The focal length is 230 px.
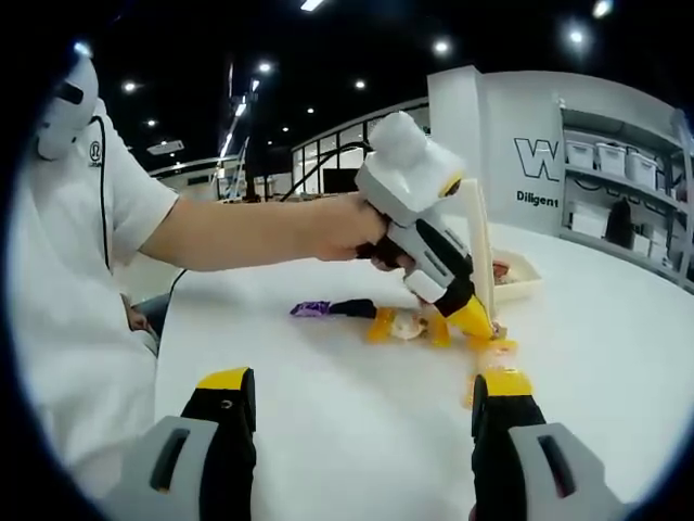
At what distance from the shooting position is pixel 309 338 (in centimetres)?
20.4

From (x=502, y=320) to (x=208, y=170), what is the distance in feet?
18.325

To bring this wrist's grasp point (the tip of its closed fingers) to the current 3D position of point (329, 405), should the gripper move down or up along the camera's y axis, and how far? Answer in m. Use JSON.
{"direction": "down", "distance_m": 0.036}

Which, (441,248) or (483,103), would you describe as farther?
(483,103)

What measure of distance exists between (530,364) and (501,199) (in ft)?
8.806

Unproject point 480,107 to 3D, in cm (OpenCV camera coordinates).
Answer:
(140.0, -183.4, 184.7)

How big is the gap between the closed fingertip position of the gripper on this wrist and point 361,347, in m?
0.066

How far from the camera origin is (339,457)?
0.095 meters

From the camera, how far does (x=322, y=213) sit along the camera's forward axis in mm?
197

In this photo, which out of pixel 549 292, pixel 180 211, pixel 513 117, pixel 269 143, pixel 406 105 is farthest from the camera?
pixel 269 143

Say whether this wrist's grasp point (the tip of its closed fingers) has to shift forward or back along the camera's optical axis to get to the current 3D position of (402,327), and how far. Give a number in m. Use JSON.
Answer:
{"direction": "forward", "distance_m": 0.068}

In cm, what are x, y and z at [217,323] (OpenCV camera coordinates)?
(-15.9, 6.3, 21.8)

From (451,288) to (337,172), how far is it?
2.895 m

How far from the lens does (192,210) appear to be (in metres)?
0.218

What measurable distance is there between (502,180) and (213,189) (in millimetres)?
5348

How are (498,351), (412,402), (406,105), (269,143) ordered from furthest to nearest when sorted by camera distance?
(269,143) > (406,105) > (498,351) > (412,402)

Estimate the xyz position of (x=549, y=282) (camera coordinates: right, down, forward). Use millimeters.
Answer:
(334, 25, 296)

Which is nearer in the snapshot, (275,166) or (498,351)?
(498,351)

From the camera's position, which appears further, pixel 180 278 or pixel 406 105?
pixel 406 105

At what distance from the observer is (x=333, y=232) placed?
0.199m

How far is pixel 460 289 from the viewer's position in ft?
0.563

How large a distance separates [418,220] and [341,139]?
4598mm

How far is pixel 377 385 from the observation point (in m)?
0.149

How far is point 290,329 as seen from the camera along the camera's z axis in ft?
0.710

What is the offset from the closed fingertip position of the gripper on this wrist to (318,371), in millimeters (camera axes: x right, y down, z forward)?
(-42, 25, 36)

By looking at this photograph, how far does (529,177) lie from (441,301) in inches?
106.17

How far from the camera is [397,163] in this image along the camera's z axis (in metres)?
0.154
